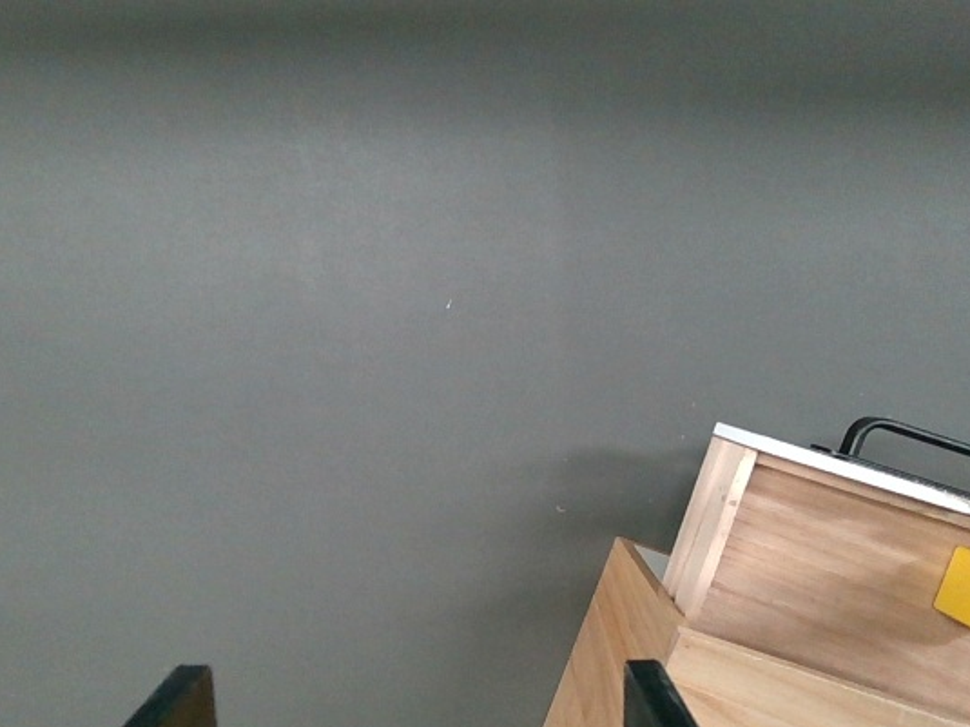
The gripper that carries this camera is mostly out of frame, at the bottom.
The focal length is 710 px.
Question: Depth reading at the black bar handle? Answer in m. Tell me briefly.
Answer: It's roughly 0.458 m from the lens.

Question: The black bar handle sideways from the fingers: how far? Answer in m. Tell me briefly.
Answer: That's 0.263 m right.

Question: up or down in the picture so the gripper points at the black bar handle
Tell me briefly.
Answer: Camera frame says up.

